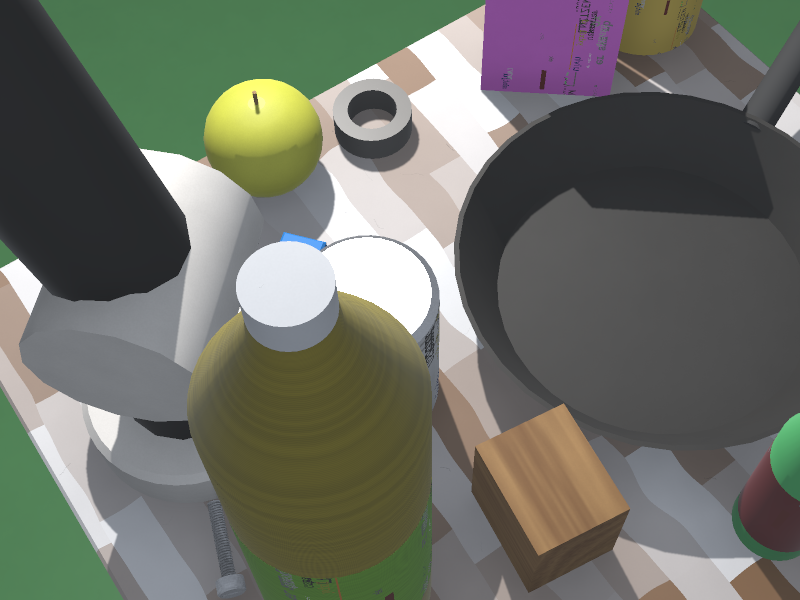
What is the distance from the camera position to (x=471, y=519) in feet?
2.08

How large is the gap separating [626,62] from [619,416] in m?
0.27

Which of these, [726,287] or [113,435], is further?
[726,287]

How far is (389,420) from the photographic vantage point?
39.1cm

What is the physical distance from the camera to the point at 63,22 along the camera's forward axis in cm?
200.0

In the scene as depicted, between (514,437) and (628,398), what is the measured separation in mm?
105

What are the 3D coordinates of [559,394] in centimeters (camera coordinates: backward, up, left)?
(-66.5, -5.4, -9.1)

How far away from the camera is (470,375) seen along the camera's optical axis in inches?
26.64

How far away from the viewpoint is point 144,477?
615 mm

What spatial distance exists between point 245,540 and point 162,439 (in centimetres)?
18.0

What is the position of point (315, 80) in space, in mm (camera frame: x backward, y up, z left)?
(-1923, 364, 140)

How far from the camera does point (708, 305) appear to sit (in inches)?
27.24

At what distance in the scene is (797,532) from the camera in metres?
0.58

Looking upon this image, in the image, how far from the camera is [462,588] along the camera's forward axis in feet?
2.02

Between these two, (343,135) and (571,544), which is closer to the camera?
(571,544)

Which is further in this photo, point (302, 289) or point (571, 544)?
point (571, 544)

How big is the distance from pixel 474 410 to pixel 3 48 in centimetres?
35.7

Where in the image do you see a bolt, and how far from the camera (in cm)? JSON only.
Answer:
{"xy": [224, 555], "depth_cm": 61.5}
